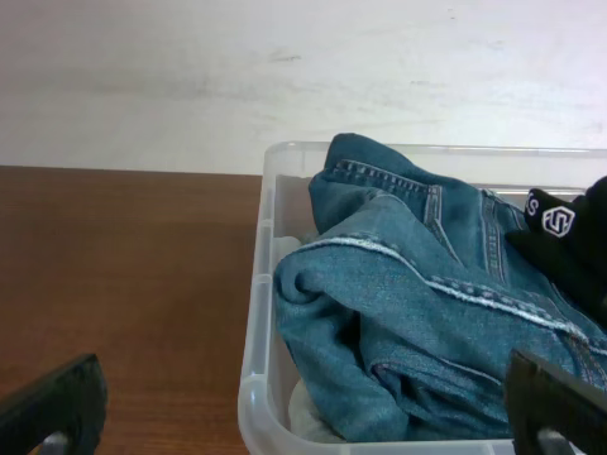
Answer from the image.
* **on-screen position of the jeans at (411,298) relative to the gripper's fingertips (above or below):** Above.
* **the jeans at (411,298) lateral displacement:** Right 2 inches.
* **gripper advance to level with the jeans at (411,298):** 3 inches.
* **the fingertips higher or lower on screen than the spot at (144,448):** Higher.
